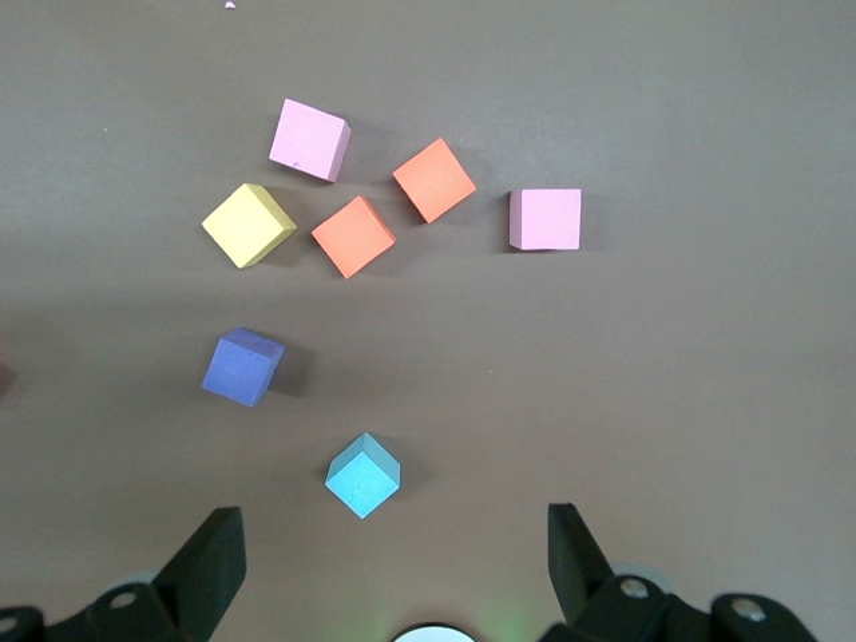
1. distance camera the orange block at [435, 181]
In cm, please. Roughly is fine.
52 cm
2. How broad is the orange block at [435, 181] in cm? Roughly is fine.
6 cm
3. gripper aperture needed for the blue matte foam cube at [364, 475] in cm? Roughly is fine.
8 cm
4. I'd like to know which is nearer the camera: the pink block at [310, 141] or the blue matte foam cube at [364, 475].
the pink block
5. How long would a straight line from the blue matte foam cube at [364, 475] to the pink block at [310, 141] be in cm? Roughly is fine.
36 cm
